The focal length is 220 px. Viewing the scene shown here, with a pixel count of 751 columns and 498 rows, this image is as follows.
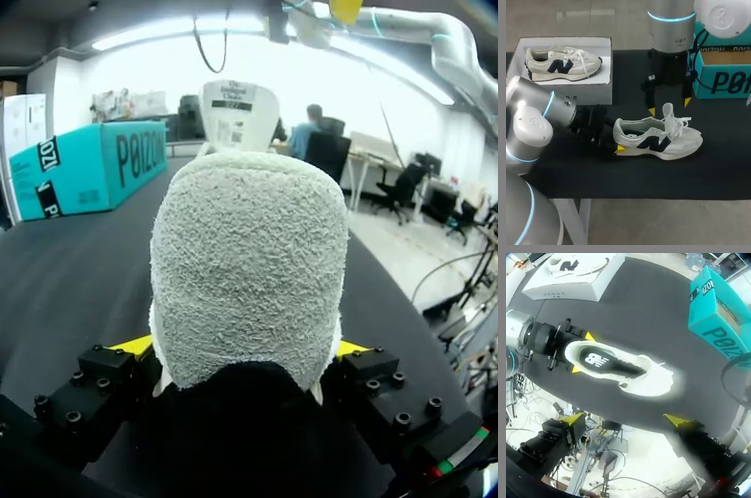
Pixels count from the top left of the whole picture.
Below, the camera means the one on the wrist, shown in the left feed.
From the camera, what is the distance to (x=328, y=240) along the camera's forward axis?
0.061 metres

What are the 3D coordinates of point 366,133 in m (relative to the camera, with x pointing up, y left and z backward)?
(1.875, -1.893, -2.818)

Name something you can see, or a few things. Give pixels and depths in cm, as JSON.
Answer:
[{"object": "shoe", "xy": [251, 260], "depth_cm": 5.8}]

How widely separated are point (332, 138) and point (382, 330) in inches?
80.22

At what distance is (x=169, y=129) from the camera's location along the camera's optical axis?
2285mm

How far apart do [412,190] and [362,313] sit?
3186mm

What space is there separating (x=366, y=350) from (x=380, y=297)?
0.132 m

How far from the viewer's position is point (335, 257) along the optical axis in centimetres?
6.4

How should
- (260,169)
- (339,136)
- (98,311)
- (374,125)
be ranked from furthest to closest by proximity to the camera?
(374,125) > (339,136) > (98,311) > (260,169)

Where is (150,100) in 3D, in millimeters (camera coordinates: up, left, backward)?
(1939, 1238, -2139)

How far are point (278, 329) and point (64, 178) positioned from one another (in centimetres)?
43.0

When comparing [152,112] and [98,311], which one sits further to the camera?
[152,112]

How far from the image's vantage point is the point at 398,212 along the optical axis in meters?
2.850

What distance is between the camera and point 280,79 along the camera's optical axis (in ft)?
7.972

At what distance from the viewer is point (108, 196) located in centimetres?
31.3

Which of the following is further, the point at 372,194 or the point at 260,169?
the point at 372,194

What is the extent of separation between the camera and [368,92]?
246.8cm

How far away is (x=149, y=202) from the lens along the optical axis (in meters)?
0.365
